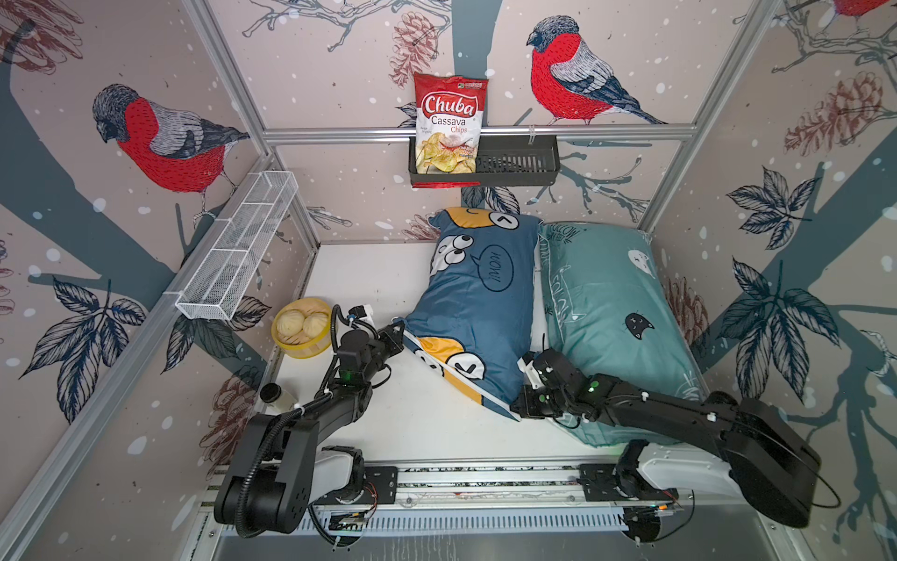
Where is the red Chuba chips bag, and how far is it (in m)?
(450, 110), 0.845 m
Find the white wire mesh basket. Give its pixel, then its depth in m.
(217, 291), 0.710 m
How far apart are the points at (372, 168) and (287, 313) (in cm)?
50.4
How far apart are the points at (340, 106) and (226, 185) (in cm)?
35.4
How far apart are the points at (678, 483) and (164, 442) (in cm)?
92.4
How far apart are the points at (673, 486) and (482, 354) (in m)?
0.439
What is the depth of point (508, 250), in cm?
101.7
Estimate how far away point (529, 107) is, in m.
0.939
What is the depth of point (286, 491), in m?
0.413
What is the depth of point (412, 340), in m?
0.866
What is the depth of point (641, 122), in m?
0.953
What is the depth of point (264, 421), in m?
0.458
